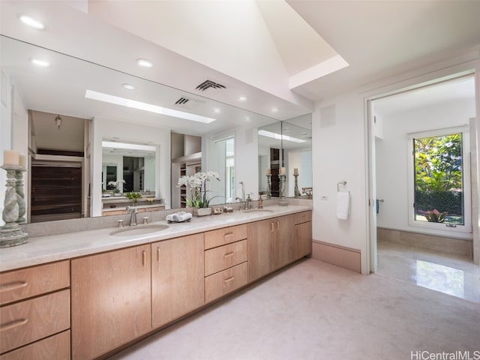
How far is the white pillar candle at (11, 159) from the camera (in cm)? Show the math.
Endpoints: (11, 150), (11, 167)
Physical size ≈ 11.6 cm
Apparent size = 167 − 150 = 17 px
Focal length ≈ 210 px
Distance = focal length × physical size / apparent size = 210 × 11.6 / 17 = 143.3 cm
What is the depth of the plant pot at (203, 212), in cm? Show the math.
Endpoints: (193, 212), (211, 211)
Physical size ≈ 22.6 cm
Apparent size = √((211 − 193)² + (212 − 211)²) = 18 px
Distance = focal length × physical size / apparent size = 210 × 22.6 / 18 = 263.7 cm
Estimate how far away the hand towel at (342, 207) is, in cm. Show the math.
Endpoints: (343, 191), (342, 220)
Physical size ≈ 40.0 cm
Apparent size = √((343 − 342)² + (220 − 191)²) = 29 px
Distance = focal length × physical size / apparent size = 210 × 40.0 / 29 = 289.7 cm
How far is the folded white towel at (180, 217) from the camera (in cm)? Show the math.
Endpoints: (165, 217), (192, 216)
Physical size ≈ 27.3 cm
Apparent size = √((192 − 165)² + (217 − 216)²) = 27 px
Distance = focal length × physical size / apparent size = 210 × 27.3 / 27 = 212.3 cm
